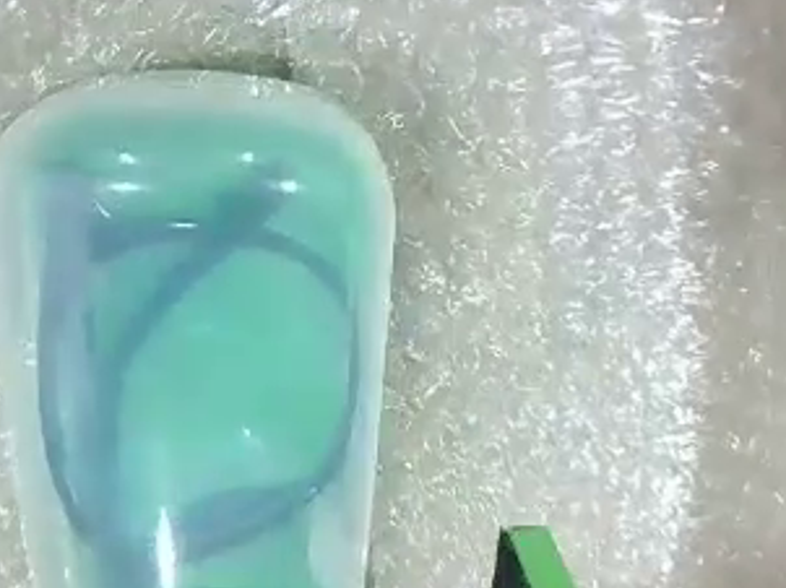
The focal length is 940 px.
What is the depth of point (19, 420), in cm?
16.0
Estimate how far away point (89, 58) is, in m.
0.14
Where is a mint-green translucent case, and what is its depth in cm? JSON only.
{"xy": [191, 456], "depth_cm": 15.2}
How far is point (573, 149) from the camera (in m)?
0.15
